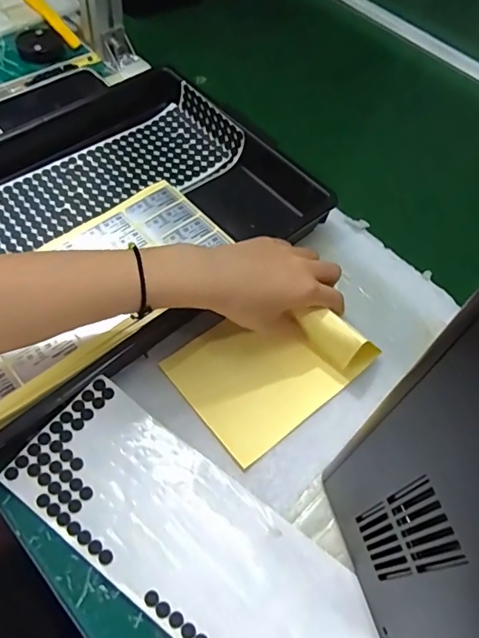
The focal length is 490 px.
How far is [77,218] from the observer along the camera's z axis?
50.9 cm

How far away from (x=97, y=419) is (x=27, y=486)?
0.229ft

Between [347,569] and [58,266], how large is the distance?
30.2 cm

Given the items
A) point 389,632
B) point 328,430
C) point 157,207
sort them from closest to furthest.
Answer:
point 389,632
point 328,430
point 157,207

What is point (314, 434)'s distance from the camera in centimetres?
42.1

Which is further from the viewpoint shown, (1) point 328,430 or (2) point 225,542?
(1) point 328,430

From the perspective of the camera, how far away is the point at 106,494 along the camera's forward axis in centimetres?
37.8

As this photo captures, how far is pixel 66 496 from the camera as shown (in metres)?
0.378

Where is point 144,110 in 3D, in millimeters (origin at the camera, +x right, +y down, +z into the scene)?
(-114, -249, 591)

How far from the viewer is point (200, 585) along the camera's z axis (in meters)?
0.353

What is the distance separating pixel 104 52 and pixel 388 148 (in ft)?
3.770

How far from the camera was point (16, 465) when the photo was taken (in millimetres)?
379

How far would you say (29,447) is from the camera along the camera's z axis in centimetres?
38.4

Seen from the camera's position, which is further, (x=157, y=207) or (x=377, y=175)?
(x=377, y=175)

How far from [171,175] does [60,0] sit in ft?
1.304

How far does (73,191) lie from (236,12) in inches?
26.17

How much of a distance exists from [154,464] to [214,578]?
3.72 inches

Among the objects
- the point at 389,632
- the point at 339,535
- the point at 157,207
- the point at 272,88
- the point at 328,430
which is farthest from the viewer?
the point at 272,88

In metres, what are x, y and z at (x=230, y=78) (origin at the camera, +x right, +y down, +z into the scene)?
(-0.021, -0.569, 1.170)

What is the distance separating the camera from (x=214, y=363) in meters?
0.446

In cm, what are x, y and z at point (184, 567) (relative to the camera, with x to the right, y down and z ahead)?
(-4.0, 18.0, 35.7)

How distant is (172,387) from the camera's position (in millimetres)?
432

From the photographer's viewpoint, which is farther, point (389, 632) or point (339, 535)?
point (339, 535)
